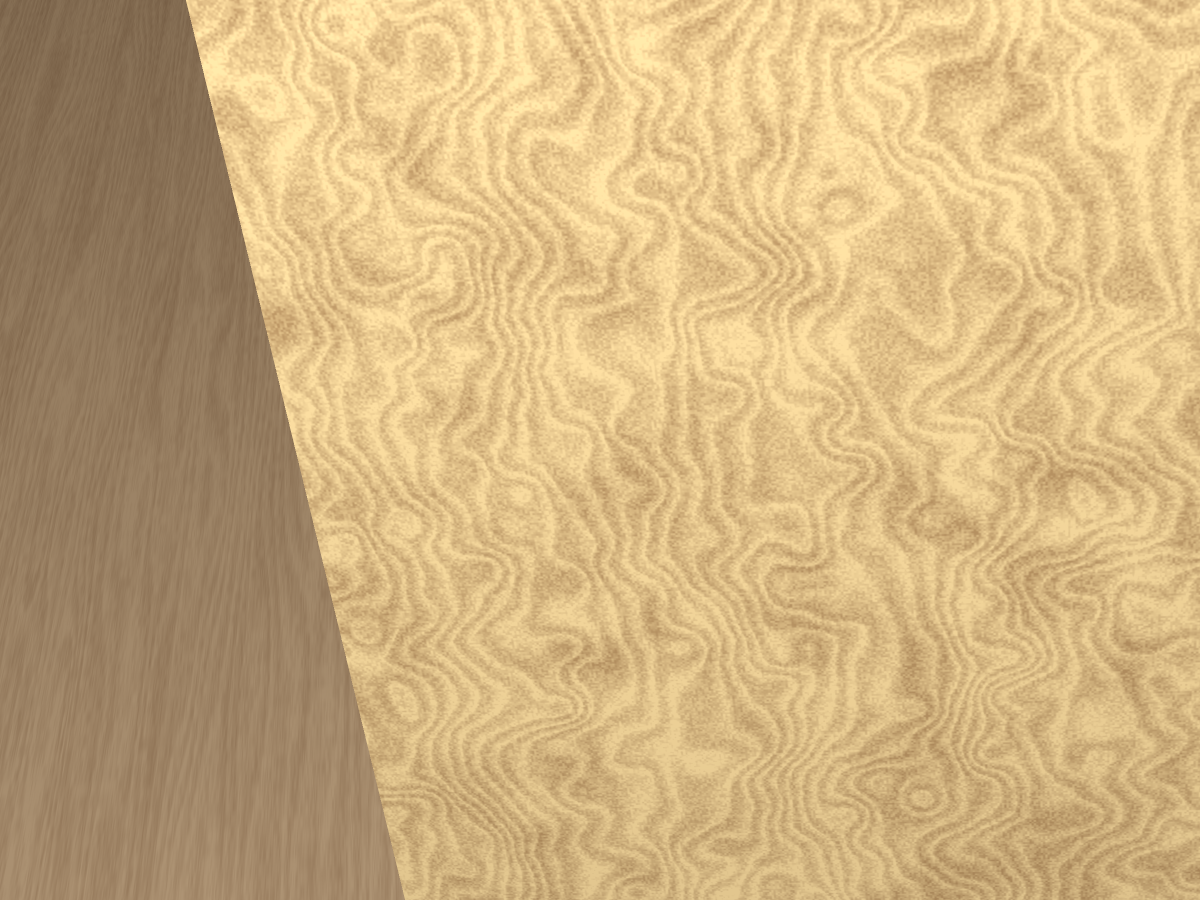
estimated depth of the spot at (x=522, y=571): 34 centimetres
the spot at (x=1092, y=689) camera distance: 34 centimetres
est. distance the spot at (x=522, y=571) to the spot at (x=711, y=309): 6 centimetres
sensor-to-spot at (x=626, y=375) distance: 32 centimetres
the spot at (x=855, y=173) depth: 30 centimetres
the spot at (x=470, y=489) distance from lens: 33 centimetres
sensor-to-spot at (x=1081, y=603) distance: 33 centimetres
